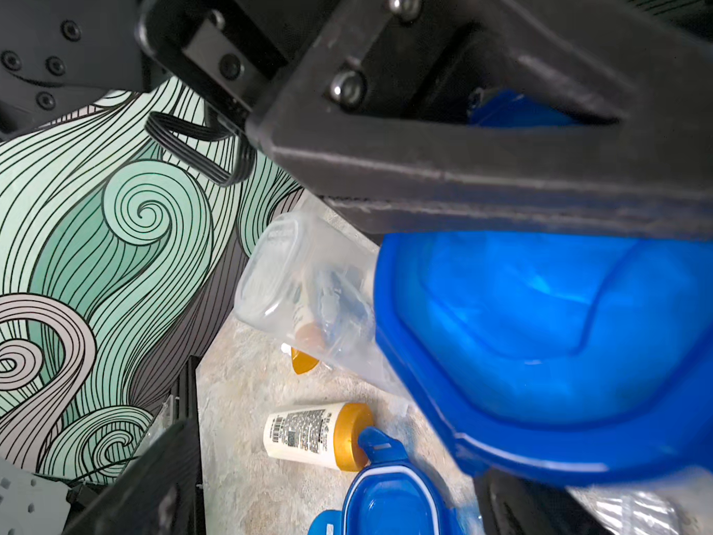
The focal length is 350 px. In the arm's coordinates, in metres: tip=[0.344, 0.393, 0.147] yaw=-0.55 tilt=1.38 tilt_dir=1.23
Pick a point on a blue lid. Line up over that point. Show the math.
Blue lid: pixel (394, 515)
Where the gripper would land: (552, 525)
Error right in the picture ≈ -0.089 m
Error up in the picture ≈ 0.015 m
Picture right, in the arm's axes = (cos(yaw), sin(yaw)) = (cos(-0.55), sin(-0.55)) = (0.853, -0.523)
Picture up, in the arm's axes = (-sin(yaw), cos(yaw)) = (0.523, 0.853)
Move = error right × picture right + error up × picture up = -0.089 × (0.853, -0.523) + 0.015 × (0.523, 0.853) = (-0.068, 0.059) m
Goal = tip + move = (0.344, 0.393) + (-0.068, 0.059) = (0.276, 0.452) m
Distance to move = √((-0.068)² + 0.059²) = 0.090 m
Lined up before the move (within 0.02 m)? 0.090 ≥ 0.02, so no
